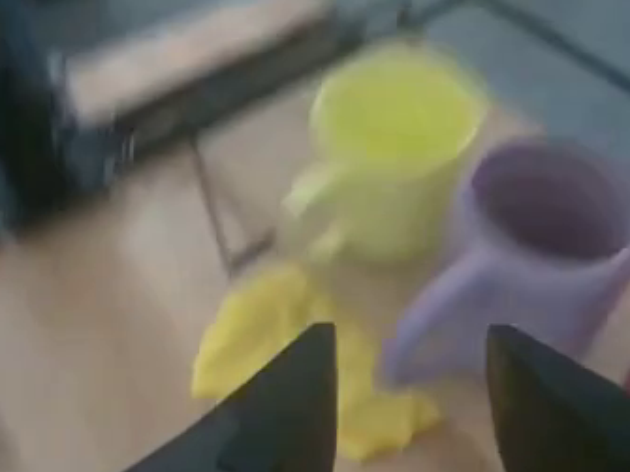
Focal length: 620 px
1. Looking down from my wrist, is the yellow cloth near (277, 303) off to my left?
Yes
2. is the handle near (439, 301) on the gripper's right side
Yes
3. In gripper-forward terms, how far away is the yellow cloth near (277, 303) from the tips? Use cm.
Around 34.7 centimeters
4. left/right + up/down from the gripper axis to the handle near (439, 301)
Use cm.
Right 1.7 centimeters / down 4.8 centimeters
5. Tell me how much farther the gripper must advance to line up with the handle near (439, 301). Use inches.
Around 5.1 inches
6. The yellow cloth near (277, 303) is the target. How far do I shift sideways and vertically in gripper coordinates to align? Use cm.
Left 8.4 centimeters / down 14.9 centimeters
